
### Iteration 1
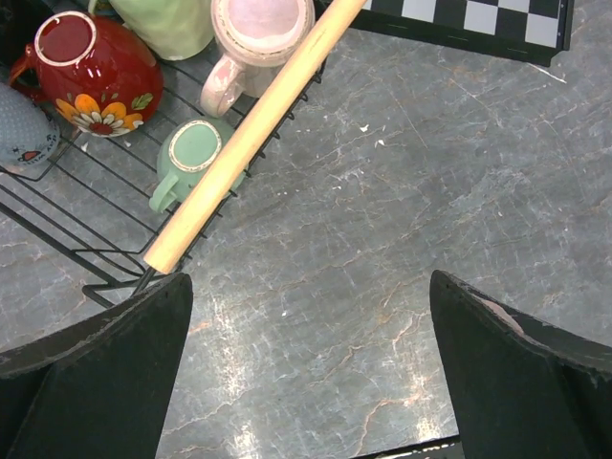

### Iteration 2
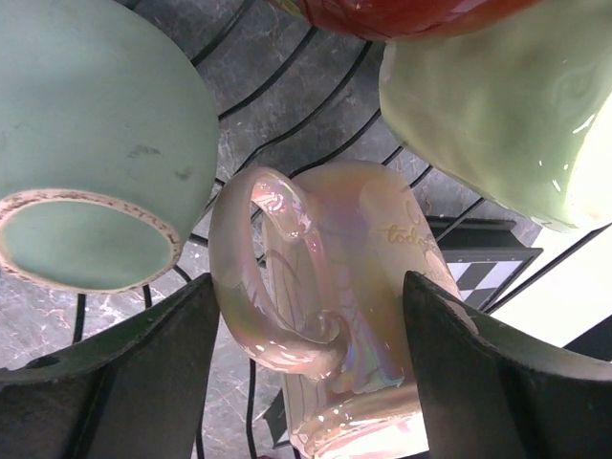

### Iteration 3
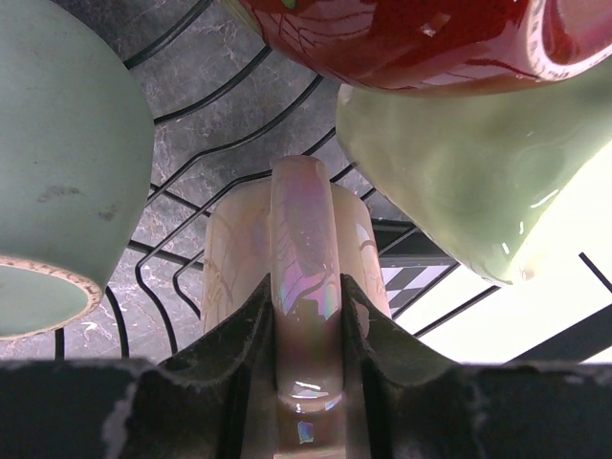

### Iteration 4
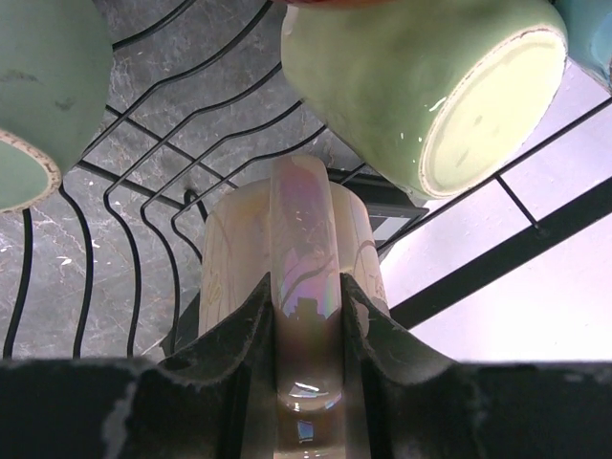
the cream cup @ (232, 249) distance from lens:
17 centimeters
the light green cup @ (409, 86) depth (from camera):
13 centimeters
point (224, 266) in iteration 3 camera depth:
17 centimeters
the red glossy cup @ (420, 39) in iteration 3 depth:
7 centimeters
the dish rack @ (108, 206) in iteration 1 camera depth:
45 centimeters
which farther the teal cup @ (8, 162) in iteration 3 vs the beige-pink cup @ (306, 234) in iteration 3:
The beige-pink cup
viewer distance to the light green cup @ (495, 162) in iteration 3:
11 centimeters
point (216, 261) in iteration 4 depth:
18 centimeters
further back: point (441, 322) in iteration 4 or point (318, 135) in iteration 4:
Point (441, 322) in iteration 4
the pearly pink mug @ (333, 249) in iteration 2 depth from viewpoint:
16 centimeters
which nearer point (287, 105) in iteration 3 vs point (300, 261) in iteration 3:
Point (300, 261) in iteration 3
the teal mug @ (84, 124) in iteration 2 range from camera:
10 centimeters
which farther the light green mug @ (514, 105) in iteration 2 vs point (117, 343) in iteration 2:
The light green mug @ (514, 105) in iteration 2
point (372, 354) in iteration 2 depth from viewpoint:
13 centimeters
